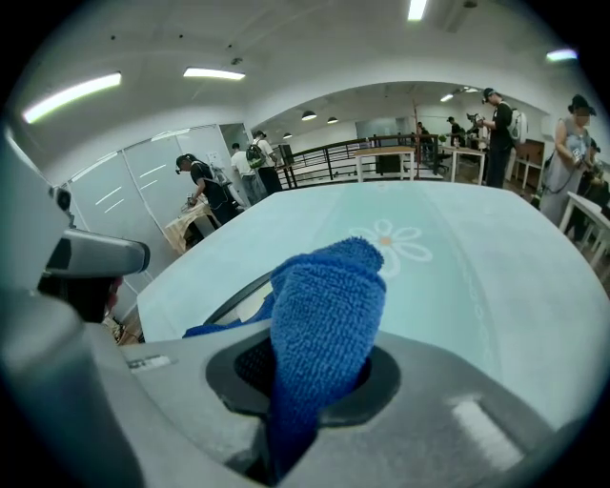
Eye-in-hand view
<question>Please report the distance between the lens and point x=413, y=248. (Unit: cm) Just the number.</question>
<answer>20.0</answer>
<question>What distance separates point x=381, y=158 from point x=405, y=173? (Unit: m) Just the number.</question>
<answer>0.666</answer>
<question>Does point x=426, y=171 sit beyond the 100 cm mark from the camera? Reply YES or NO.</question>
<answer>YES</answer>
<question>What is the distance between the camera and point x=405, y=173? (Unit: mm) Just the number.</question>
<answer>2611</answer>
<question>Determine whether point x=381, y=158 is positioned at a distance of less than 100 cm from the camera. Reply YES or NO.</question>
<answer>NO</answer>
